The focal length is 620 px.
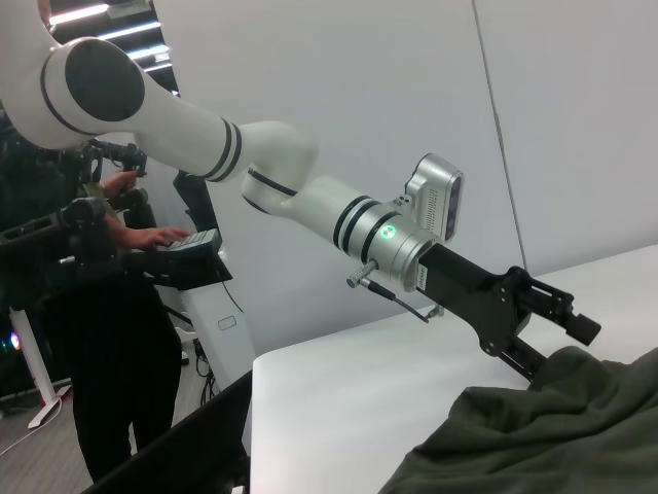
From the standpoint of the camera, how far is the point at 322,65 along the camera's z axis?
807 mm

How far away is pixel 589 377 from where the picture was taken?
0.490 meters

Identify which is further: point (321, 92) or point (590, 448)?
point (321, 92)

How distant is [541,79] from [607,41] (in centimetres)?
10.1

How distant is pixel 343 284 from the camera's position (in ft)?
2.834

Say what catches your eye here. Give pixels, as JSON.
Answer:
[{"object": "person", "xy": [114, 341]}]

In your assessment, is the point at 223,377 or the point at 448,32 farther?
the point at 223,377

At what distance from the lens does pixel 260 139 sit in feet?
2.010

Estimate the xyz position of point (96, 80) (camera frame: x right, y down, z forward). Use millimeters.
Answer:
(-185, -130, 486)

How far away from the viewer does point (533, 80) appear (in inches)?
33.00

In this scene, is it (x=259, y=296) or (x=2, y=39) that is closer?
(x=2, y=39)

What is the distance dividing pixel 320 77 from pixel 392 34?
0.108 m

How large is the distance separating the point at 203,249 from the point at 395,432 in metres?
1.355

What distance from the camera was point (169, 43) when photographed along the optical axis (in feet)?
2.588

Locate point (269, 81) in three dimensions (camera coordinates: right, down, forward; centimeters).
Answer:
(-8.4, -21.6, 80.4)

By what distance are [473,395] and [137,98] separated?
1.166 ft

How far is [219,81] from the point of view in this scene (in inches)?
31.48

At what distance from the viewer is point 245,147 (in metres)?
0.600
